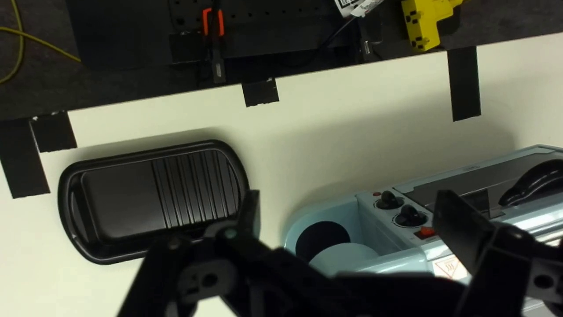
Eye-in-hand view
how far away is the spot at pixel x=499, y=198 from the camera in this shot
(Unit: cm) Roughly 39.3 cm
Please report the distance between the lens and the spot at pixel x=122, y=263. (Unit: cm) Roughly 51.0 cm
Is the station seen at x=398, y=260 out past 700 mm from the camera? No
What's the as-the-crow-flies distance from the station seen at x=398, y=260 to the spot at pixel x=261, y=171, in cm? Roughly 25.0 cm
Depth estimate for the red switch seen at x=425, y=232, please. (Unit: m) Roughly 0.352 m
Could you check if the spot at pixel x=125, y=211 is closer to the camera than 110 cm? Yes
